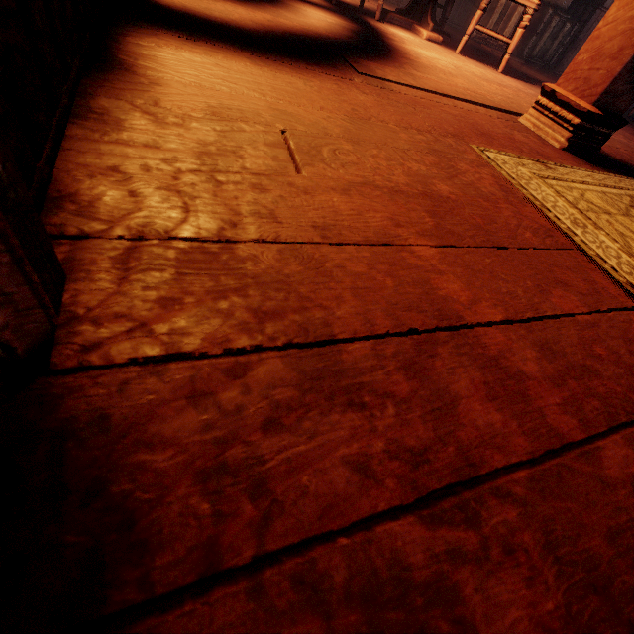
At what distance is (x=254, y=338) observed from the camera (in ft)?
1.47

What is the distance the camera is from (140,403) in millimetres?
355

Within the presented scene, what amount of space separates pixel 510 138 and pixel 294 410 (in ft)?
6.19

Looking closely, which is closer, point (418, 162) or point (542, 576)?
point (542, 576)

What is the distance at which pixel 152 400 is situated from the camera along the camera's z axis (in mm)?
360

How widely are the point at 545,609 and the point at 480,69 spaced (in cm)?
394

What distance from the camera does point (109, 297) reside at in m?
0.43

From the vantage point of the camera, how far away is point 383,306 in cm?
57

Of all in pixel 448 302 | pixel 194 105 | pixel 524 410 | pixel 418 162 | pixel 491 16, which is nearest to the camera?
pixel 524 410

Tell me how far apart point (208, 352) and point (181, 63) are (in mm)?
1084

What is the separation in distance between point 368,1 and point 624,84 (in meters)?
3.93

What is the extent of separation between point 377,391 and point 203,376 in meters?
0.24

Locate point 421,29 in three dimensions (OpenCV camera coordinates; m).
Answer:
(1.07, -2.95, 3.25)

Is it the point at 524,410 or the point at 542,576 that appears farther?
the point at 524,410

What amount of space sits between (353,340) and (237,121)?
73cm

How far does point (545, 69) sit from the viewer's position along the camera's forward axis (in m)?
5.15

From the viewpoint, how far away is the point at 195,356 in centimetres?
41

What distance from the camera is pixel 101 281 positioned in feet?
1.44

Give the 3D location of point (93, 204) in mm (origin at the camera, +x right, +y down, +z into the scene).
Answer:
(-370, -186, 525)

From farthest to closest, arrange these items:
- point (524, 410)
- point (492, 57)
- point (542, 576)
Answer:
point (492, 57), point (524, 410), point (542, 576)

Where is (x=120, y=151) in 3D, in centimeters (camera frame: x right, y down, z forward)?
(-39, -33, 64)

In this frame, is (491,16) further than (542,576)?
Yes

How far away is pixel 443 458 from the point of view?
1.36 feet
